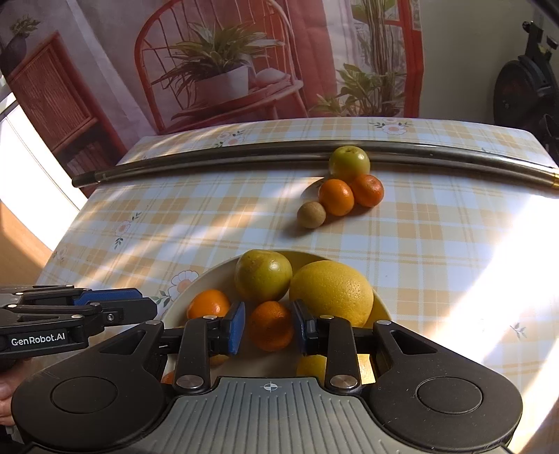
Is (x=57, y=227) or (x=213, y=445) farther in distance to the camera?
(x=57, y=227)

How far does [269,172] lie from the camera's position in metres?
0.344

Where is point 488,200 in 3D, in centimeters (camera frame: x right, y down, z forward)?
(26.1, -5.1, 22.2)

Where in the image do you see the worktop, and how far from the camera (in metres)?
[437,244], 0.216 metres

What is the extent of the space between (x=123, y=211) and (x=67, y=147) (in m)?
0.401

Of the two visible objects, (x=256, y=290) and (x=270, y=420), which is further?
(x=256, y=290)

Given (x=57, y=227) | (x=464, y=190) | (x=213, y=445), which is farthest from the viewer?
(x=57, y=227)

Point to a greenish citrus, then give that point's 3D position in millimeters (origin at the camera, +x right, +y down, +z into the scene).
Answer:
(263, 276), at (-3, 24, 194)

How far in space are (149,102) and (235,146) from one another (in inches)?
15.82

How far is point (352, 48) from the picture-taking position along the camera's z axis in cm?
58.5

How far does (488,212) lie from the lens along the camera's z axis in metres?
0.215

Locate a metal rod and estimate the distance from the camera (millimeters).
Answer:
(217,157), 365 millimeters

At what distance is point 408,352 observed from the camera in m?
0.070

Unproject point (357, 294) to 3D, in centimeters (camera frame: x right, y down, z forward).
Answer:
(5.8, 3.3, 16.1)

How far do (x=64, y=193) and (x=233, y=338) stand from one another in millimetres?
1359

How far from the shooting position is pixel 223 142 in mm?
433

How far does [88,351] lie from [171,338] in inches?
1.27

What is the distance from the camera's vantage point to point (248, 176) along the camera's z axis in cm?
34.8

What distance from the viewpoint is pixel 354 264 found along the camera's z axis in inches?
9.04

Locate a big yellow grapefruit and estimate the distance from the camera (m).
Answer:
[331,292], 0.163 m

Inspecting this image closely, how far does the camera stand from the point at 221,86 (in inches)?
22.96
